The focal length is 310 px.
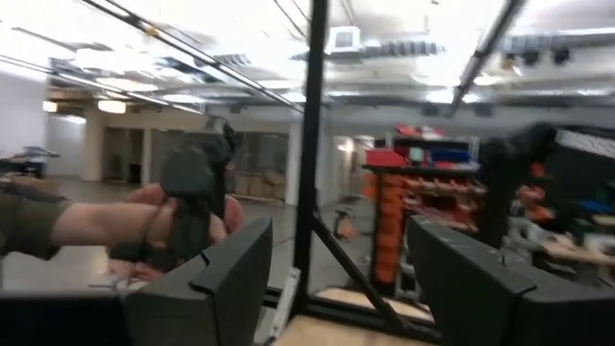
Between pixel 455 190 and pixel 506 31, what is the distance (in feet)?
4.69

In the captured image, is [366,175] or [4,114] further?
[4,114]

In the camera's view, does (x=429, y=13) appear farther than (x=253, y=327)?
Yes

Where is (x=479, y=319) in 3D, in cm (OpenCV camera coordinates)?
(3.7, 3.2, 6.7)

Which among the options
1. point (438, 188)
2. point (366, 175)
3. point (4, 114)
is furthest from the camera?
point (4, 114)

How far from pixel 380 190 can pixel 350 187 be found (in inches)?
101.57

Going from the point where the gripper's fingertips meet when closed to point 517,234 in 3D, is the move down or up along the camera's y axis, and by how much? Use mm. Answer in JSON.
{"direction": "down", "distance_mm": 366}

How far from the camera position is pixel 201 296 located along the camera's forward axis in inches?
2.17

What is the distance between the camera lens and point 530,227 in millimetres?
1974

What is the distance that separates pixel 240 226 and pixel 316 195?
3.599ft

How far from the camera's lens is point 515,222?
200.8cm

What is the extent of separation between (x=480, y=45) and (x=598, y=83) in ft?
8.38

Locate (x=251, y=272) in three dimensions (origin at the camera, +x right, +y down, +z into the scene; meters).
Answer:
(-0.015, 0.025, 0.080)

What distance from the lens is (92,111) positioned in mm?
5110

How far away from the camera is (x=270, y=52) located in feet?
13.34

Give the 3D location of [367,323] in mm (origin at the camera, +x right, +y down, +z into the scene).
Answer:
(126, 323, 668)

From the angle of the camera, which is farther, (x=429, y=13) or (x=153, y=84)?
(x=153, y=84)

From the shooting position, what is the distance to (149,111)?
17.244 ft

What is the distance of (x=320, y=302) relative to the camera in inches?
29.51

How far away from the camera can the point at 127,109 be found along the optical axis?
5.21m

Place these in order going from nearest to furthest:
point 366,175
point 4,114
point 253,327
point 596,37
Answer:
point 253,327 → point 366,175 → point 596,37 → point 4,114

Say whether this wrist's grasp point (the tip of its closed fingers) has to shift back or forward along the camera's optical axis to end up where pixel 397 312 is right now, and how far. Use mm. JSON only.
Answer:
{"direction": "forward", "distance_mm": 592}

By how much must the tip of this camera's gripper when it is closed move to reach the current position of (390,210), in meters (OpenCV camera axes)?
(0.690, 0.289, 2.562)

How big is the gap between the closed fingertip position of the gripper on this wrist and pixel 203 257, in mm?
51

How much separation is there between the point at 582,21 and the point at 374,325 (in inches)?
157.27

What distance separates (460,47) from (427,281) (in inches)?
159.30

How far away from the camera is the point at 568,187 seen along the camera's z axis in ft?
12.50
